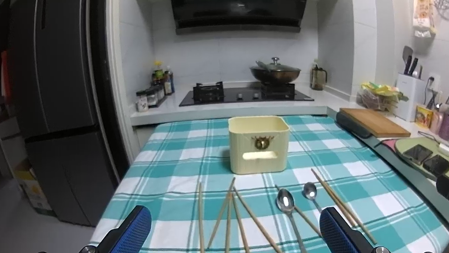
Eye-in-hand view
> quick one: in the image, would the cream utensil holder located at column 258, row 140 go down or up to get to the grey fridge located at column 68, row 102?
up
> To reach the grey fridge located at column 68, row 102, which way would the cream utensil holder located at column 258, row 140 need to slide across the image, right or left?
left
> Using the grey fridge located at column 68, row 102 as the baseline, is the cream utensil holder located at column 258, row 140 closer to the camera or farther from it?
closer
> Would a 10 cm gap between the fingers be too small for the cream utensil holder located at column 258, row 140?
yep
